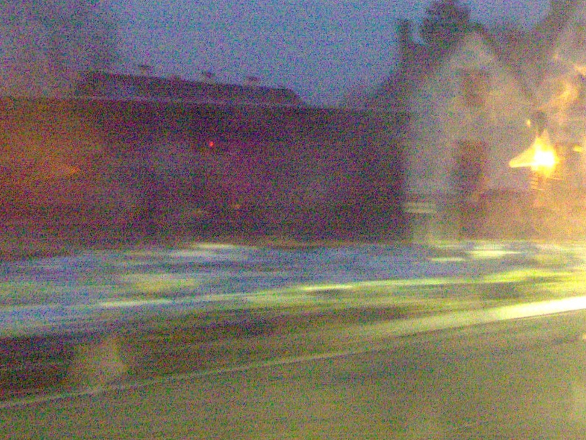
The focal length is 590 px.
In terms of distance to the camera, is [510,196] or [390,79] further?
[390,79]

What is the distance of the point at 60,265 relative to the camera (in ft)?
35.1

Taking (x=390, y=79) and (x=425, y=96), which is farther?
(x=390, y=79)

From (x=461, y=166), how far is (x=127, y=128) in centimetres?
1406

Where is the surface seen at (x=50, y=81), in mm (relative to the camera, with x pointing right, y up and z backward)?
(-12017, 6784, -32138)

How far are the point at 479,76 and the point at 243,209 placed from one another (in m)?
11.8

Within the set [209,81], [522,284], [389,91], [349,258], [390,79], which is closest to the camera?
[522,284]

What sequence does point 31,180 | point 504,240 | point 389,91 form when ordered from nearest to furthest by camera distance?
point 504,240 → point 31,180 → point 389,91

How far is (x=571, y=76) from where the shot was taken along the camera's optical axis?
3532cm

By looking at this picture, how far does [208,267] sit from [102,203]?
52.7ft

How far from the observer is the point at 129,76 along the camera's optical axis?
38.7 meters

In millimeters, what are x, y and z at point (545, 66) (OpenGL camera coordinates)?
(17203, 10116, -37953)

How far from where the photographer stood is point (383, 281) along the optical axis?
7995 millimetres

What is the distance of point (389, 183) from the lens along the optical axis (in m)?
25.9

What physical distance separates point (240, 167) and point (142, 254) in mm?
13984

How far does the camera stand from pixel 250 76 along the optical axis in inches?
1687

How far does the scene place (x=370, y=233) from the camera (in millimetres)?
12678

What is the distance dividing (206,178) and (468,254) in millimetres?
16193

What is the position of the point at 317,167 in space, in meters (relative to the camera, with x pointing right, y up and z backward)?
(1.09, 2.17, -25.42)

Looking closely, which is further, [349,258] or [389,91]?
[389,91]

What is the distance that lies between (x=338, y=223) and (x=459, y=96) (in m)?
7.64

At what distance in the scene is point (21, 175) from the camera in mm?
24214

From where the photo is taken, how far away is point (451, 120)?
83.6 ft
